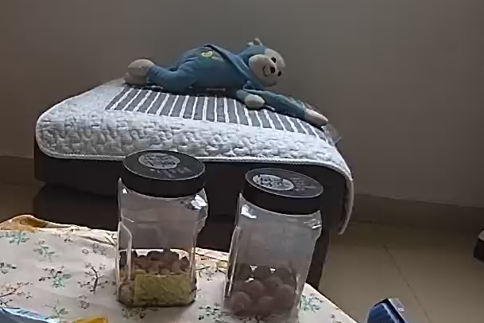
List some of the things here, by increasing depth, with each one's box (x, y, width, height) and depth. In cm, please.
glass jar: [118, 150, 90, 156]; 51.3 cm
glass jar: [224, 168, 99, 151]; 51.4 cm
blue plush toy: [125, 39, 202, 87]; 111.1 cm

